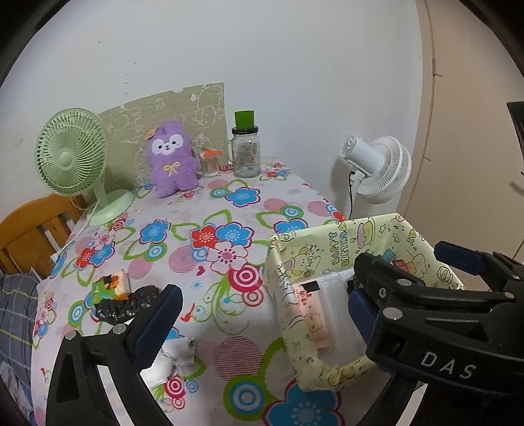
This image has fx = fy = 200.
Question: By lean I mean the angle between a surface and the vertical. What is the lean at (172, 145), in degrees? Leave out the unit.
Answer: 48

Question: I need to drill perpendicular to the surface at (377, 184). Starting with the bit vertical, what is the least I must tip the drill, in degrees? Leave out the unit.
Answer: 67

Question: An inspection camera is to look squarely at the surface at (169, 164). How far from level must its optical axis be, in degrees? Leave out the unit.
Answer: 30

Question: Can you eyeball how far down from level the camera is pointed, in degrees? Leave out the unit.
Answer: 35

